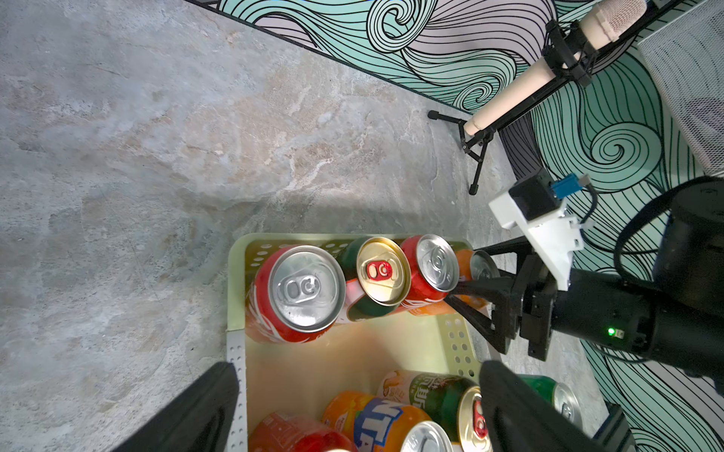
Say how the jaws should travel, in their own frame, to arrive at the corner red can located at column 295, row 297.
4.0cm to the left, 2.3cm down, 6.6cm forward
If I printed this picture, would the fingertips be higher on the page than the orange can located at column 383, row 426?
Yep
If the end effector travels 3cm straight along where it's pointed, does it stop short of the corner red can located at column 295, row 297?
Yep
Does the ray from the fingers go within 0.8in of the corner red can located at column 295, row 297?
Nope
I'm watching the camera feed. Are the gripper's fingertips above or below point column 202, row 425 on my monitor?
Above
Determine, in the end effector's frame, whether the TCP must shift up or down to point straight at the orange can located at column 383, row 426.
Down
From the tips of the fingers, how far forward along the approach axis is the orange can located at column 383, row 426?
Roughly 3.9cm
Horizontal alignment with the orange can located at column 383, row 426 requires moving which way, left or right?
Right
